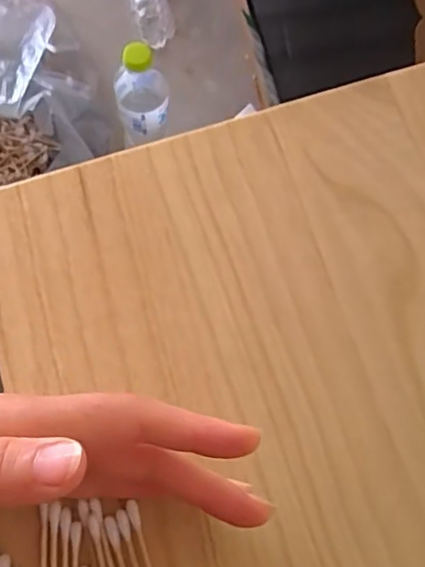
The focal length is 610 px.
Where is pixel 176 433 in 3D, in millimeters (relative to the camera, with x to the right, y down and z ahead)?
(-13, 52, 205)

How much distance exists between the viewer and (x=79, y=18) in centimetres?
97.8

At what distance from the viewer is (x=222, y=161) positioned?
0.306 meters

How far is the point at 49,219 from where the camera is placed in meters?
0.293

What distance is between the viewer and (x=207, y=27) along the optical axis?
0.952 metres

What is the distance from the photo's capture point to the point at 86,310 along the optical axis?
0.906 ft

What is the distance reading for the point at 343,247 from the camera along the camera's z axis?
0.293 metres

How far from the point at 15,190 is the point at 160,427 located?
154mm

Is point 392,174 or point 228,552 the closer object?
point 228,552

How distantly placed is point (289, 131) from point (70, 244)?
0.401 feet

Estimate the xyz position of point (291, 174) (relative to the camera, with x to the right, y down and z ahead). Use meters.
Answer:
(0.039, -0.053, 0.305)

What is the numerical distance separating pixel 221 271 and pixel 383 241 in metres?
0.079

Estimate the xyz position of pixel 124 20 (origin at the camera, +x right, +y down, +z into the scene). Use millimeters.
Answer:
(-137, -400, 963)

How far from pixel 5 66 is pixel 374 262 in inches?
23.76

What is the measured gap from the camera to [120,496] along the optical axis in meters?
0.243

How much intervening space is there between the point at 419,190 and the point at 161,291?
0.135 metres

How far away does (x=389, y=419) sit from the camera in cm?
26.6

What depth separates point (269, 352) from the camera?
0.275 metres

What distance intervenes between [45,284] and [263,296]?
0.333 feet
